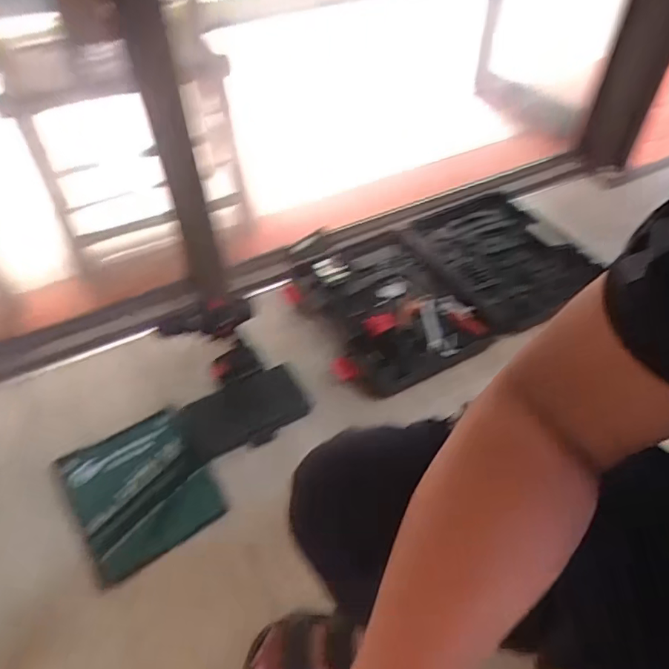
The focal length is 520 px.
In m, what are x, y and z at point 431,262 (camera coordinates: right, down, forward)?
(0.227, -0.168, 1.209)

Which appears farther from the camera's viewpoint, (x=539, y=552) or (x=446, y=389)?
(x=446, y=389)

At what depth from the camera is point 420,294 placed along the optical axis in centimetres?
114.0

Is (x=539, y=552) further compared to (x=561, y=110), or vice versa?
(x=561, y=110)

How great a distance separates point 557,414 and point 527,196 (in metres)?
1.19

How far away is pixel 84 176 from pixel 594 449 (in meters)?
1.34

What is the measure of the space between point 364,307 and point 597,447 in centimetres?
82.4

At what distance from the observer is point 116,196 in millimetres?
1338

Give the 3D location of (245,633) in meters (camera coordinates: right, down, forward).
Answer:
(-0.127, 0.426, 0.736)

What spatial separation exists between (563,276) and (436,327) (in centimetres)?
32.6

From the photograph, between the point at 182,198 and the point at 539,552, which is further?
the point at 182,198

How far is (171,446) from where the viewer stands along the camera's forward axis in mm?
911

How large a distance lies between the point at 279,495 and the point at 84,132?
912 millimetres

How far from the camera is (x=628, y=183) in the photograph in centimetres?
144.5

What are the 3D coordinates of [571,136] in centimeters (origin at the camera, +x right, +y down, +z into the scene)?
(67.8, -56.5, 147.7)

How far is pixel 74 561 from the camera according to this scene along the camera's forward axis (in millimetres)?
804

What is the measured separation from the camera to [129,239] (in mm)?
1182

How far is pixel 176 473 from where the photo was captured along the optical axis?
90.0 centimetres

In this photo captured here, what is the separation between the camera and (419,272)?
1.18 meters

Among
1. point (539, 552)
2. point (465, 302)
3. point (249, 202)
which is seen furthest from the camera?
point (249, 202)

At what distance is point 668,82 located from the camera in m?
1.37

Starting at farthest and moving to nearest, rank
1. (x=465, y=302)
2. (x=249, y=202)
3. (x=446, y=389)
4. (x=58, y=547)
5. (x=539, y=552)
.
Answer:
(x=249, y=202) → (x=465, y=302) → (x=446, y=389) → (x=58, y=547) → (x=539, y=552)

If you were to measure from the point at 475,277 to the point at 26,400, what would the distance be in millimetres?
966
